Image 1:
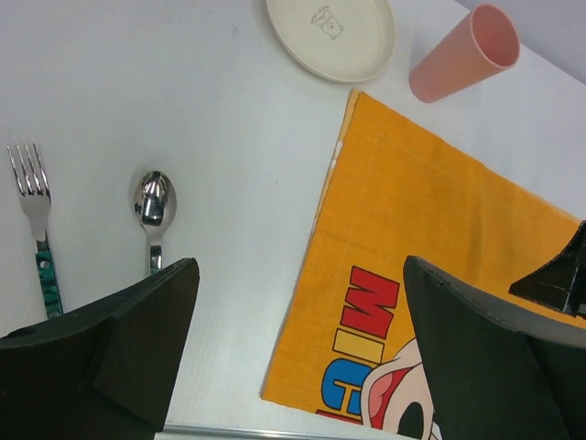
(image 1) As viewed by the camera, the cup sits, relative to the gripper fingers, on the right.
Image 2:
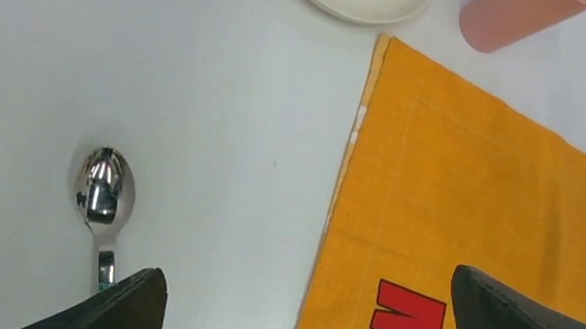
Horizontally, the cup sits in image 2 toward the right.
